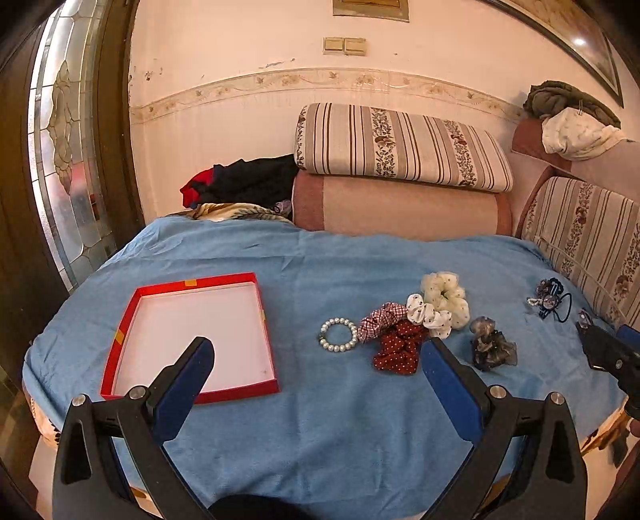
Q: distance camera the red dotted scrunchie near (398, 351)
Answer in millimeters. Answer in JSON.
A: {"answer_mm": 324}
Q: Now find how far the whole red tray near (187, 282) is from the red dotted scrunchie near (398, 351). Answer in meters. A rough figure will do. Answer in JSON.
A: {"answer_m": 0.40}
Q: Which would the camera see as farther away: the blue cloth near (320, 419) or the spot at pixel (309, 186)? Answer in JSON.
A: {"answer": "spot at pixel (309, 186)"}
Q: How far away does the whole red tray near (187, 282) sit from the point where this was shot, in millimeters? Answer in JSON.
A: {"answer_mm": 443}
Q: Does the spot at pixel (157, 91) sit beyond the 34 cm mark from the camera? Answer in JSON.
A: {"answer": true}
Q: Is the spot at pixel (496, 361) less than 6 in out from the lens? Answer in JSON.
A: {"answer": false}
